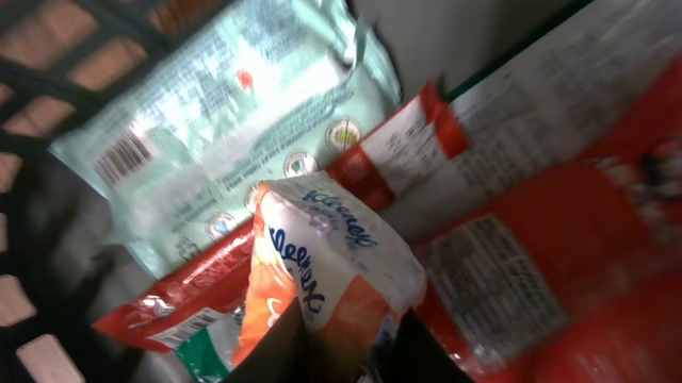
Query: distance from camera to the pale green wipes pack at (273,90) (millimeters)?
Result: The z-distance from the camera to the pale green wipes pack at (273,90) is 124mm.
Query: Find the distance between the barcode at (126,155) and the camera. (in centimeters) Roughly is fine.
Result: The distance from the camera to the barcode at (126,155) is 13cm.
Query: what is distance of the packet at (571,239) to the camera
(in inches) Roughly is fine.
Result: The range from the camera to the packet at (571,239) is 4in.
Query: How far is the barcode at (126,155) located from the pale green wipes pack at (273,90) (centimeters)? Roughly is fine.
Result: Measured point to point, the barcode at (126,155) and the pale green wipes pack at (273,90) are 6cm apart.
